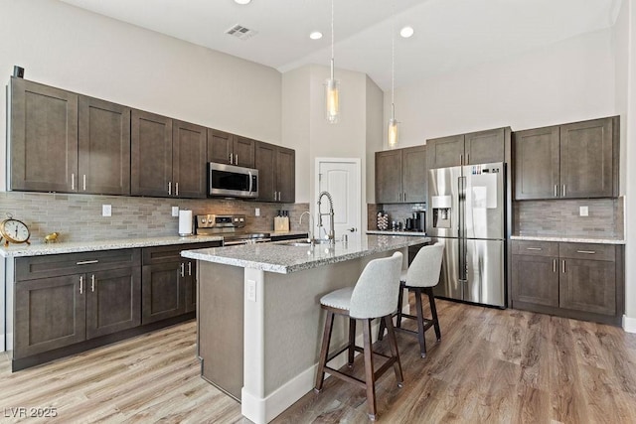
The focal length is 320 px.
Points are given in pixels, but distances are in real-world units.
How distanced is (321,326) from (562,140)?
3837 mm

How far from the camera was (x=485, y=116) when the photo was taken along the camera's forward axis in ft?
16.1

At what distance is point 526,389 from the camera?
216cm

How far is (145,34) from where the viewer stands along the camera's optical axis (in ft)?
12.7

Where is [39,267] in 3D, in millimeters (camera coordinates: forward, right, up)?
(2484, -2162, -432)

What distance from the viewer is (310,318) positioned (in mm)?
2178

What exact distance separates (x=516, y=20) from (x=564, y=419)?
13.9 ft

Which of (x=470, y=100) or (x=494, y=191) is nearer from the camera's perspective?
(x=494, y=191)

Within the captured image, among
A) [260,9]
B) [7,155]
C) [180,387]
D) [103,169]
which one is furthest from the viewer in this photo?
[260,9]

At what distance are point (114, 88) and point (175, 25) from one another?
108 cm

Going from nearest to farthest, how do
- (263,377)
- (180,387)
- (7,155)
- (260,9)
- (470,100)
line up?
(263,377) < (180,387) < (7,155) < (260,9) < (470,100)

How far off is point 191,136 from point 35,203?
1632 mm

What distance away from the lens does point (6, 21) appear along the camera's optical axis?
2900mm

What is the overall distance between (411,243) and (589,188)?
2.57 meters

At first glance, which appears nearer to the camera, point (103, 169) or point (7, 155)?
point (7, 155)

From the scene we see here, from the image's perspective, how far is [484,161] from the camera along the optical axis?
432 centimetres

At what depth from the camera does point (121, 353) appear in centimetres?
273

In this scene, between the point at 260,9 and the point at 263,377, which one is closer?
the point at 263,377

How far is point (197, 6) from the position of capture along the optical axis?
356 centimetres

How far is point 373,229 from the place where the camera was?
5.63 metres

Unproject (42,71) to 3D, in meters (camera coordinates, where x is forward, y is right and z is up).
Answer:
(3.09, -2.66, 1.35)

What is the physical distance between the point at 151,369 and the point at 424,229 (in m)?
4.19

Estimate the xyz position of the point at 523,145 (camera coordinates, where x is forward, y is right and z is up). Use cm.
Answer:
(422, 270, 88)
